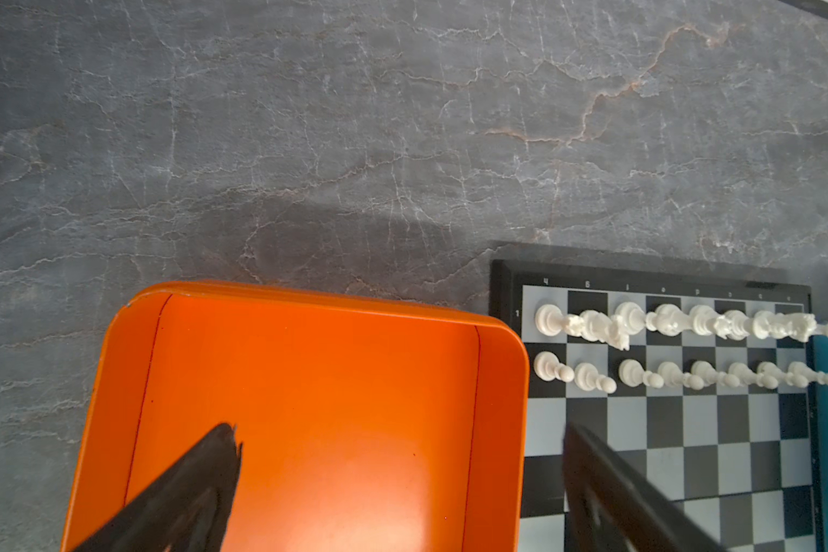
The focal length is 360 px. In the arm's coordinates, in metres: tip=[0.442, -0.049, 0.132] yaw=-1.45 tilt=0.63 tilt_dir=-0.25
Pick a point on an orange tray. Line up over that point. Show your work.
Orange tray: at (370, 395)
Where the gripper would land: (345, 351)
Gap right in the picture: about 0.014 m
Gap up in the picture: about -0.024 m
Picture right, in the arm's axes = (cos(yaw), sin(yaw)) = (cos(-1.45), sin(-1.45)) = (0.121, -0.993)
Picture up, in the arm's axes = (-sin(yaw), cos(yaw)) = (0.993, 0.121)
Move = gap right * picture right + gap up * picture up = 0.014 * (0.121, -0.993) + (-0.024) * (0.993, 0.121) = (-0.022, -0.017) m
Target = tip + move = (0.442, -0.049) + (-0.022, -0.017) = (0.420, -0.066) m
Length of the move = sqrt((-0.022)^2 + (-0.017)^2) = 0.028 m
Lined up already (within 0.02 m)? 0.028 >= 0.02, so no
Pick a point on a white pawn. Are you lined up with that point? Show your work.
White pawn: at (634, 377)
Where the gripper would land: (345, 351)
Gap right in the picture: about 0.184 m
Gap up in the picture: about -0.021 m
Picture right, in the arm's axes = (cos(yaw), sin(yaw)) = (cos(-1.45), sin(-1.45)) = (0.121, -0.993)
Picture up, in the arm's axes = (-sin(yaw), cos(yaw)) = (0.993, 0.121)
Move = gap right * picture right + gap up * picture up = 0.184 * (0.121, -0.993) + (-0.021) * (0.993, 0.121) = (0.001, -0.185) m
Target = tip + move = (0.442, -0.049) + (0.001, -0.185) = (0.443, -0.234) m
Length of the move = sqrt(0.001^2 + (-0.185)^2) = 0.185 m
Lined up (within 0.02 m)? 0.185 >= 0.02, so no
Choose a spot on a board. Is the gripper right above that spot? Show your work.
Board: at (721, 444)
Where the gripper would land: (345, 351)
Gap right in the picture: about 0.263 m
Gap up in the picture: about -0.072 m
Picture right, in the arm's axes = (cos(yaw), sin(yaw)) = (cos(-1.45), sin(-1.45)) = (0.121, -0.993)
Picture up, in the arm's axes = (-sin(yaw), cos(yaw)) = (0.993, 0.121)
Move = gap right * picture right + gap up * picture up = 0.263 * (0.121, -0.993) + (-0.072) * (0.993, 0.121) = (-0.040, -0.270) m
Target = tip + move = (0.442, -0.049) + (-0.040, -0.270) = (0.402, -0.319) m
Length of the move = sqrt((-0.040)^2 + (-0.270)^2) = 0.273 m
Lined up (within 0.02 m)? 0.273 >= 0.02, so no
